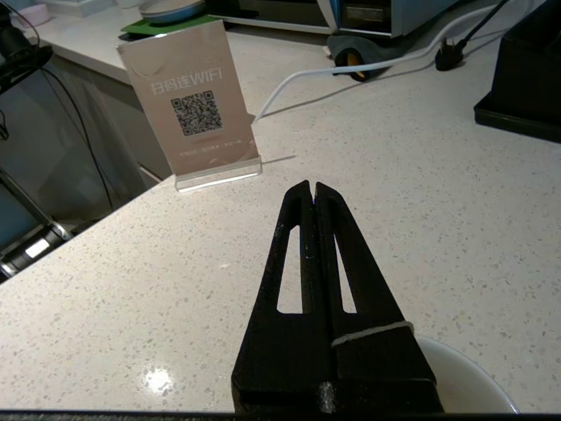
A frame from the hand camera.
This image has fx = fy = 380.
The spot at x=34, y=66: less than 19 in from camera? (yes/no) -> No
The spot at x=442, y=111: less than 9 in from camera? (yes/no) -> No
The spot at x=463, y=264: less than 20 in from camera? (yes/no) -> Yes
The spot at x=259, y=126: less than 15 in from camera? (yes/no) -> No
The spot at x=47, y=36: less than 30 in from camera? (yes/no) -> No
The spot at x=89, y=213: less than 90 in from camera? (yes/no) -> Yes
